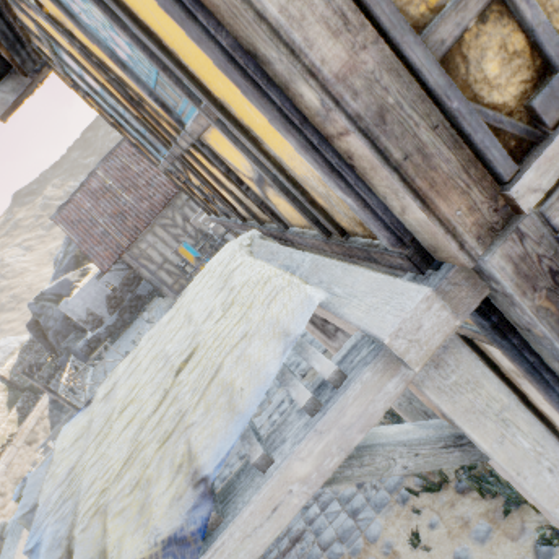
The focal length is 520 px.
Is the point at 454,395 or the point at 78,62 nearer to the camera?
the point at 454,395

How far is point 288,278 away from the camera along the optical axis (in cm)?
284

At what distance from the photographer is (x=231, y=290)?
140 inches

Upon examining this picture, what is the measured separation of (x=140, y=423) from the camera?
119 inches

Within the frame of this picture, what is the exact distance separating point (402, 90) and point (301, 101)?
1.08 feet

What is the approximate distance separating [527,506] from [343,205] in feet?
11.6

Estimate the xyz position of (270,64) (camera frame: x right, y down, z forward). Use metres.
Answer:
(-0.03, -0.68, 1.72)

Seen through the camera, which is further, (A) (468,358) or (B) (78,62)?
(B) (78,62)

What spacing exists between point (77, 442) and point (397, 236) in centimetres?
316

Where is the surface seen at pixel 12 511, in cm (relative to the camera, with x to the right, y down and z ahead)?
(-1397, 1215, 2637)

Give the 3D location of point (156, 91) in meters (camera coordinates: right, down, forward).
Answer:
(-0.73, -1.11, 3.19)

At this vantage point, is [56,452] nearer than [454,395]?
No

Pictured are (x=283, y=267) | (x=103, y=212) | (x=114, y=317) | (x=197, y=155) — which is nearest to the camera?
(x=283, y=267)

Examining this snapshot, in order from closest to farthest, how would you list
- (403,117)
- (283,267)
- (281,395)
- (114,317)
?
(403,117), (283,267), (281,395), (114,317)

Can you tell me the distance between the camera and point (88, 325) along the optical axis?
27887 mm

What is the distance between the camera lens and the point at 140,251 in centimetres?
2145

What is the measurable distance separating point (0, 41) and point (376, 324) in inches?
208

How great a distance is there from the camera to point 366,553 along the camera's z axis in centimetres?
518

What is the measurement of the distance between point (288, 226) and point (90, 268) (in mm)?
36478

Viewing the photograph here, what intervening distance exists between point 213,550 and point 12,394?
126 feet

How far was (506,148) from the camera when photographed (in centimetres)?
184

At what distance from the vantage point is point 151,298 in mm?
27322

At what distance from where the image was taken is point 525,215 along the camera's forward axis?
1.84 meters
